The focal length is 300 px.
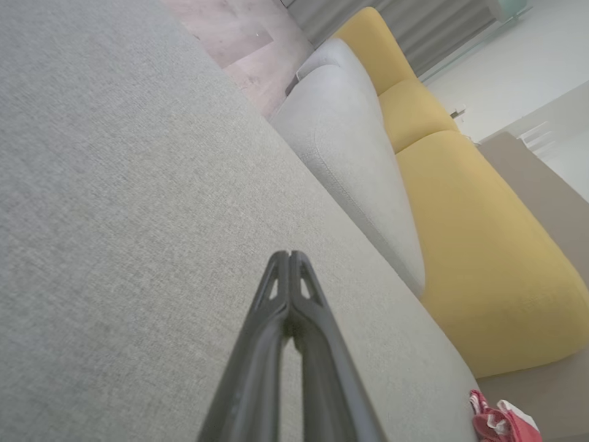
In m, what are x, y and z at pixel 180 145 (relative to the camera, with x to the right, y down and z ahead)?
(-0.088, -0.058, 0.229)

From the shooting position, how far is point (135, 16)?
0.281 metres

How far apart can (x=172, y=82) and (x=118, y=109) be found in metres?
0.082

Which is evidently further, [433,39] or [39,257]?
[433,39]

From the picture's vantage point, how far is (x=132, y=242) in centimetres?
16.2

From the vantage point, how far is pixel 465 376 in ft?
1.923

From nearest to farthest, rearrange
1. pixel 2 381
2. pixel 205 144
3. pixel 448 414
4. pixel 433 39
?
pixel 2 381 < pixel 205 144 < pixel 448 414 < pixel 433 39

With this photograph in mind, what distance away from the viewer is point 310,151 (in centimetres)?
65.7

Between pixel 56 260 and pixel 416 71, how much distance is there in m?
4.021

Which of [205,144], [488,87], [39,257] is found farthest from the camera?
[488,87]

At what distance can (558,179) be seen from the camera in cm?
128.4

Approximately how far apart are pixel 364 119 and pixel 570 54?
1777 mm

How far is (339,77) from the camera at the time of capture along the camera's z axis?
4.213 feet

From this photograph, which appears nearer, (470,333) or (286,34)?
(470,333)

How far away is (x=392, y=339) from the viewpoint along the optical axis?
35.2cm

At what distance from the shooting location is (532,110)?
170.9 cm

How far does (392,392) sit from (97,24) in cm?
42.0

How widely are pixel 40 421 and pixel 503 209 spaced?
1.157m

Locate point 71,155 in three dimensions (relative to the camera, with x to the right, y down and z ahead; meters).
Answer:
(-0.121, -0.036, 0.159)

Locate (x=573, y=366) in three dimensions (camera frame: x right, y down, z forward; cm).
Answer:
(77.8, 40.4, 79.5)

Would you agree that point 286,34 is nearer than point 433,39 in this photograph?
Yes

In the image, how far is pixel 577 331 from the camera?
2.405 feet

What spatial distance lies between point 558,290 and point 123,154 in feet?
3.053
